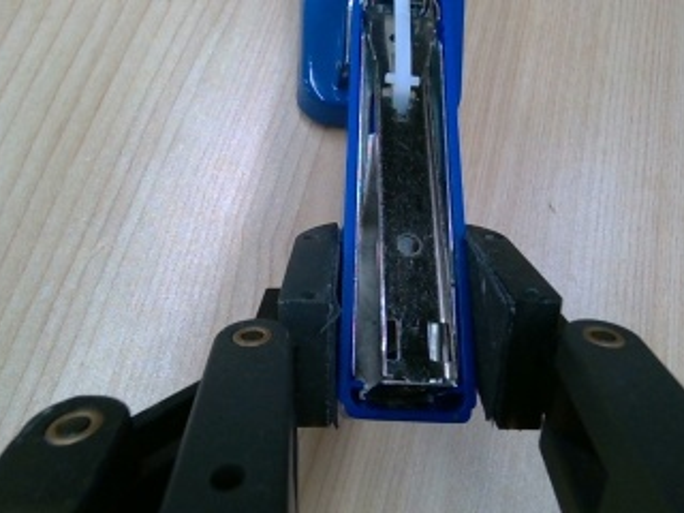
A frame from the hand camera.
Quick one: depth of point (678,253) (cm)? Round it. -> 14 cm
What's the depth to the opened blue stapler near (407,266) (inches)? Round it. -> 3 in
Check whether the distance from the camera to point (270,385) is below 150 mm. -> yes
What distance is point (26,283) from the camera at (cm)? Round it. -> 12 cm
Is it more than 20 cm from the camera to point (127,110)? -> no
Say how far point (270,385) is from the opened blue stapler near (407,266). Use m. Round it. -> 0.04 m
